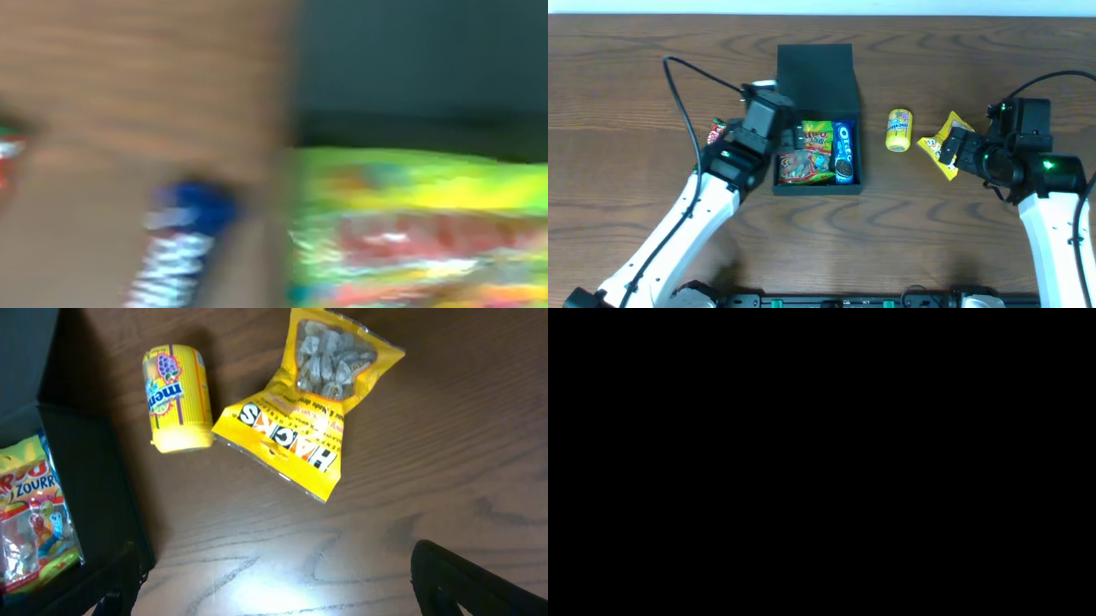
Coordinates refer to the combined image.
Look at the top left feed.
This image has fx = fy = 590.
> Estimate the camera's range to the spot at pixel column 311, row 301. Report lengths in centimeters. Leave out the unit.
25.1
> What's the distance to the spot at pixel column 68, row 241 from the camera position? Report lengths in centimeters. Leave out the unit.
28.3
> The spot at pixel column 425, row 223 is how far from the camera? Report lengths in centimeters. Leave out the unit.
25.3
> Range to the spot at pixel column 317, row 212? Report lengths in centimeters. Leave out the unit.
24.9
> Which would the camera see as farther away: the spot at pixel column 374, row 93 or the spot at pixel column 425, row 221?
spot at pixel column 425, row 221
